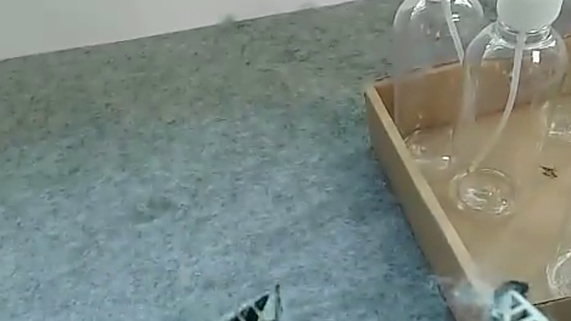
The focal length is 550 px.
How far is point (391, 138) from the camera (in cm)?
26.9
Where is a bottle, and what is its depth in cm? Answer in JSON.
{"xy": [515, 65], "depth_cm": 22.0}
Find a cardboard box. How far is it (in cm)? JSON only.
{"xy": [515, 248], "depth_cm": 26.4}
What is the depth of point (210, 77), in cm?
39.7
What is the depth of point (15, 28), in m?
0.439
